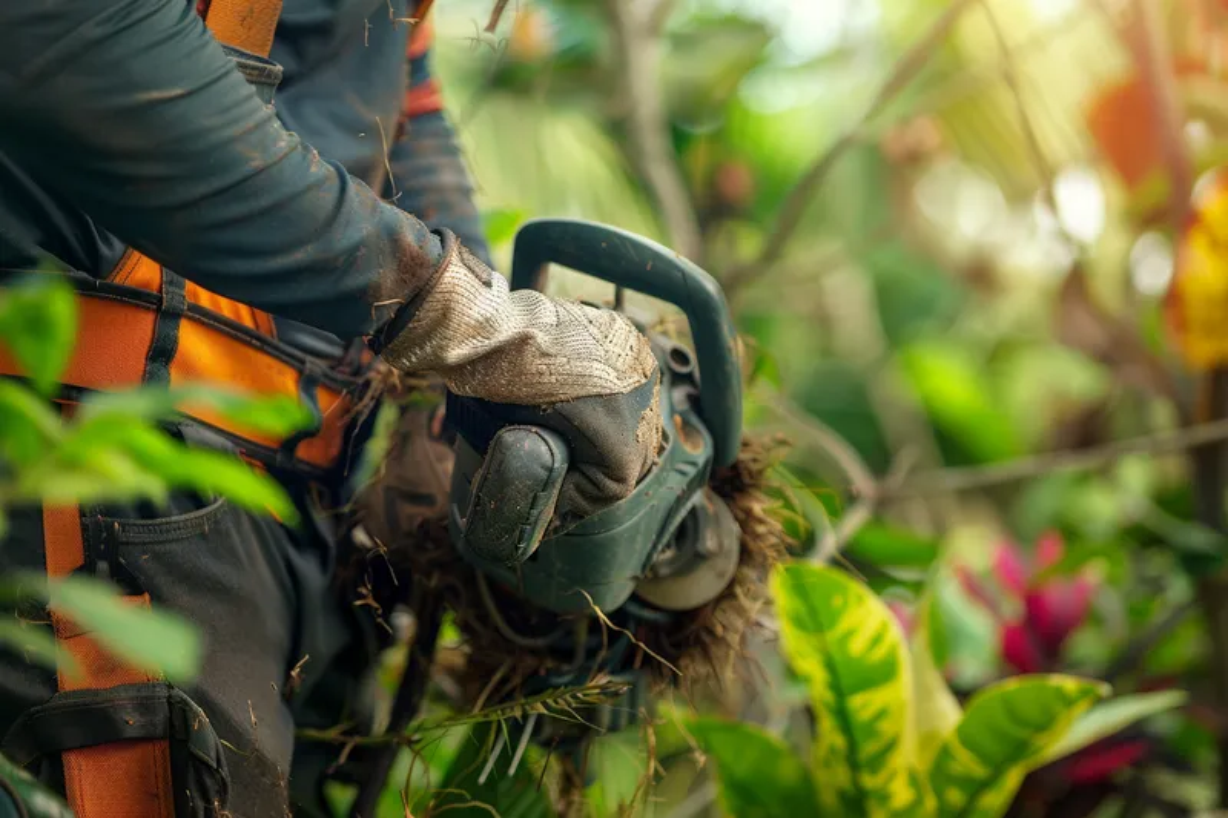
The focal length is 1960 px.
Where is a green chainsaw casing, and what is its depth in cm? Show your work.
Pixel: (679, 465)
Opposite edges: (553, 610), (670, 250)
Size in the image = sqrt((670 - 553)**2 + (610 - 250)**2) = 379 px
Physical size ~ 23.2 cm
Depth = focal length * physical size / size in the image = 1960 * 23.2 / 379 = 120.0 cm
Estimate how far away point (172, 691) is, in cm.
110.9
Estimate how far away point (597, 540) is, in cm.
117.0
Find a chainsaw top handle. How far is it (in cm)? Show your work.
Pixel: (653, 283)
Opposite edges: (545, 218), (739, 384)
Size in the image = sqrt((739 - 545)**2 + (384 - 218)**2) = 255 px
Physical size ~ 15.7 cm
Depth = focal length * physical size / size in the image = 1960 * 15.7 / 255 = 120.7 cm
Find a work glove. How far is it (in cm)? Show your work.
Pixel: (536, 373)
Opposite edges: (419, 290), (656, 459)
Size in the image = sqrt((656 - 419)**2 + (459 - 290)**2) = 291 px
Physical size ~ 16.5 cm
Depth = focal length * physical size / size in the image = 1960 * 16.5 / 291 = 111.1 cm
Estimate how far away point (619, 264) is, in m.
1.19
